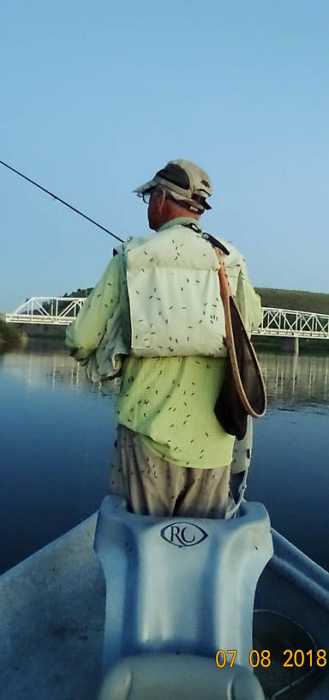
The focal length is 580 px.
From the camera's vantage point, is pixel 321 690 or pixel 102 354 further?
pixel 321 690

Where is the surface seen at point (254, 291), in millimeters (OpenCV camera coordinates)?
(379, -249, 2461)

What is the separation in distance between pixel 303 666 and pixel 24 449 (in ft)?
30.5

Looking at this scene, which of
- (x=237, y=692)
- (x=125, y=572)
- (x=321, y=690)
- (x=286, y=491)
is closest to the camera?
(x=237, y=692)

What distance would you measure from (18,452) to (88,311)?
32.1 ft

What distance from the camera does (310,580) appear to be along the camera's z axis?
134 inches

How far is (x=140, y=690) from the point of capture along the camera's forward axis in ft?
5.38

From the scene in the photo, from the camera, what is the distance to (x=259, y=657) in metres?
2.92

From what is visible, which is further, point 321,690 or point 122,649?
point 321,690

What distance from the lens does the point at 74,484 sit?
9266 mm

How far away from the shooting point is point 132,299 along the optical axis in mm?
2018

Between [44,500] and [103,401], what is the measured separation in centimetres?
1114

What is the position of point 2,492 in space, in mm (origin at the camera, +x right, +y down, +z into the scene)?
(-2425, 2130, 8680)

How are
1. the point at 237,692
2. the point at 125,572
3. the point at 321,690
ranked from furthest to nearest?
1. the point at 321,690
2. the point at 125,572
3. the point at 237,692

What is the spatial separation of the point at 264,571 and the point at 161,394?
6.81ft

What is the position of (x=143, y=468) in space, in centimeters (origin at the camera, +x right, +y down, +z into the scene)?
(-8, 43, 211)

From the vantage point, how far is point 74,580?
3516mm

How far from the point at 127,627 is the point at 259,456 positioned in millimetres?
10615

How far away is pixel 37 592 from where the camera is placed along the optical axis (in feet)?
10.7

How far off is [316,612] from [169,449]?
1.79m

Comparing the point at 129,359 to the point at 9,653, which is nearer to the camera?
the point at 129,359

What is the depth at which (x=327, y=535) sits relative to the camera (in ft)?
24.6

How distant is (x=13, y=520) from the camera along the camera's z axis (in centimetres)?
750
